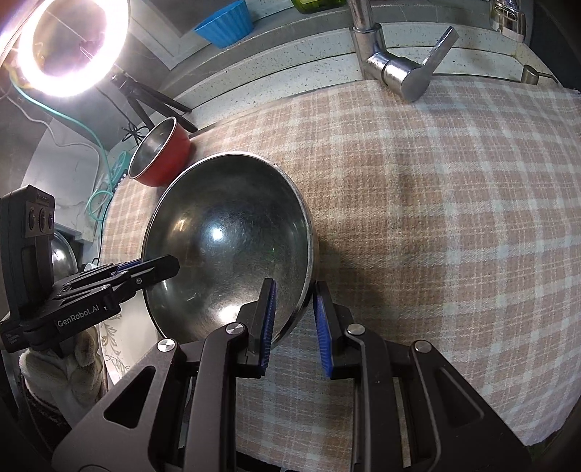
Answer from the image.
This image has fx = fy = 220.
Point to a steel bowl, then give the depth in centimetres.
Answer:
[229, 247], 17.7 cm
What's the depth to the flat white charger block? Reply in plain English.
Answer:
This image doesn't seem to have a flat white charger block in it.
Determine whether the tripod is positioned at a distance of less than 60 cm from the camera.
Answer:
yes
